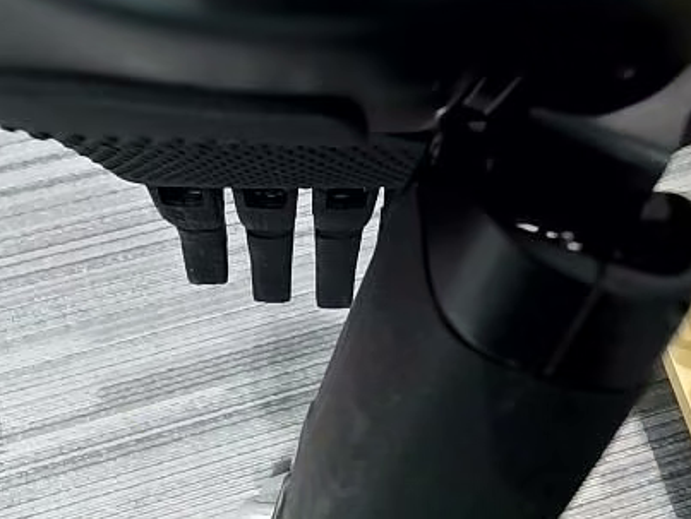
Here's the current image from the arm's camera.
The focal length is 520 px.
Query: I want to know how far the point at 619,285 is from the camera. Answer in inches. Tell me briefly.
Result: Roughly 2.1 inches from the viewpoint.
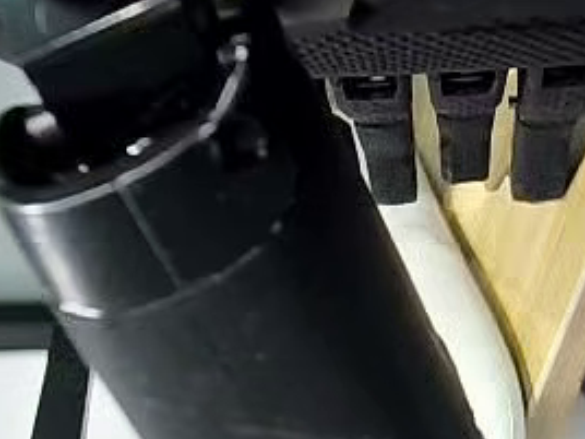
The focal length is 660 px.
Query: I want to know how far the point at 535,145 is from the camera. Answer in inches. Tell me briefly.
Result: Roughly 4.9 inches from the viewpoint.
